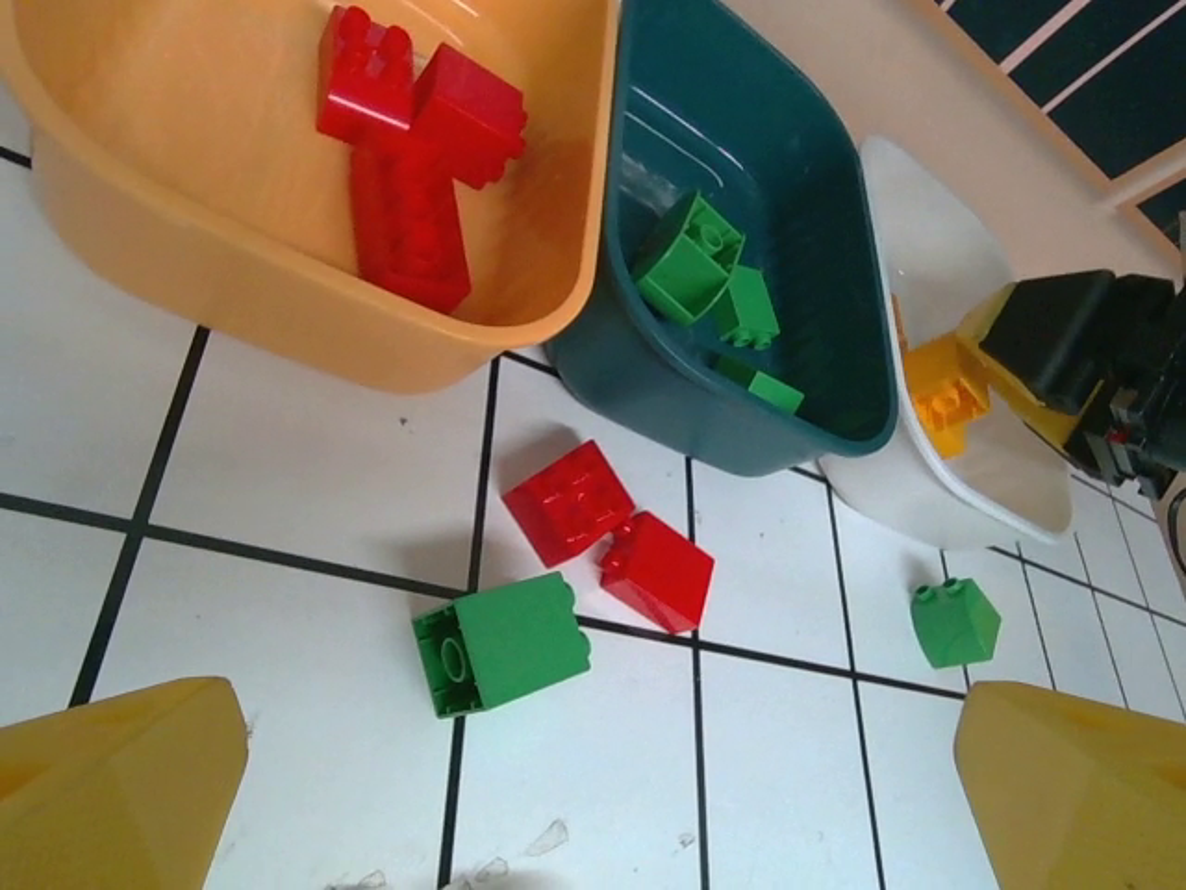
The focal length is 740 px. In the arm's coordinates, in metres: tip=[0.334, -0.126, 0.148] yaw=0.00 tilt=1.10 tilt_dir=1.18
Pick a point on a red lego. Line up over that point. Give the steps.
Red lego: pixel (575, 501)
Spot straight below the gripper: (284, 785)
Error right in the image ≈ 0.076 m
Error up in the image ≈ 0.095 m
Image right, in the arm's axes = (cos(yaw), sin(yaw)) = (cos(0.00), sin(0.00)) = (1.000, 0.000)
Image up, in the arm's axes = (-sin(yaw), cos(yaw)) = (0.000, 1.000)
Move = error right × image right + error up × image up = 0.076 × (1.000, 0.000) + 0.095 × (0.000, 1.000) = (0.076, 0.095) m
Goal = tip + move = (0.334, -0.126) + (0.076, 0.095) = (0.410, -0.031) m
Distance to move = √(0.076² + 0.095²) = 0.122 m
Lined up before the move (within 0.02 m)? 0.122 ≥ 0.02, so no
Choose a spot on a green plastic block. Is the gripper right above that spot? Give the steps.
Green plastic block: pixel (501, 644)
Spot straight below the gripper: (284, 785)
Error right in the image ≈ 0.045 m
Error up in the image ≈ 0.037 m
Image right, in the arm's axes = (cos(yaw), sin(yaw)) = (cos(0.00), sin(0.00)) = (1.000, 0.000)
Image up, in the arm's axes = (-sin(yaw), cos(yaw)) = (0.000, 1.000)
Move = error right × image right + error up × image up = 0.045 × (1.000, 0.000) + 0.037 × (0.000, 1.000) = (0.045, 0.037) m
Goal = tip + move = (0.334, -0.126) + (0.045, 0.037) = (0.379, -0.089) m
Distance to move = √(0.045² + 0.037²) = 0.058 m
Lined up (within 0.02 m)? 0.058 ≥ 0.02, so no
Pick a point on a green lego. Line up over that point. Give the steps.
Green lego: pixel (690, 254)
Spot straight below the gripper: (284, 785)
Error right in the image ≈ 0.116 m
Error up in the image ≈ 0.213 m
Image right, in the arm's axes = (cos(yaw), sin(yaw)) = (cos(0.00), sin(0.00)) = (1.000, 0.000)
Image up, in the arm's axes = (-sin(yaw), cos(yaw)) = (0.000, 1.000)
Move = error right × image right + error up × image up = 0.116 × (1.000, 0.000) + 0.213 × (0.000, 1.000) = (0.116, 0.213) m
Goal = tip + move = (0.334, -0.126) + (0.116, 0.213) = (0.450, 0.087) m
Distance to move = √(0.116² + 0.213²) = 0.243 m
Lined up before the move (within 0.02 m)? 0.243 ≥ 0.02, so no
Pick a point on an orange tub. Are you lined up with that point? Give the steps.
Orange tub: pixel (188, 175)
Spot straight below the gripper: (284, 785)
Error right in the image ≈ -0.069 m
Error up in the image ≈ 0.177 m
Image right, in the arm's axes = (cos(yaw), sin(yaw)) = (cos(0.00), sin(0.00)) = (1.000, 0.000)
Image up, in the arm's axes = (-sin(yaw), cos(yaw)) = (0.000, 1.000)
Move = error right × image right + error up × image up = -0.069 × (1.000, 0.000) + 0.177 × (0.000, 1.000) = (-0.069, 0.177) m
Goal = tip + move = (0.334, -0.126) + (-0.069, 0.177) = (0.265, 0.051) m
Distance to move = √((-0.069)² + 0.177²) = 0.190 m
Lined up (within 0.02 m)? 0.190 ≥ 0.02, so no
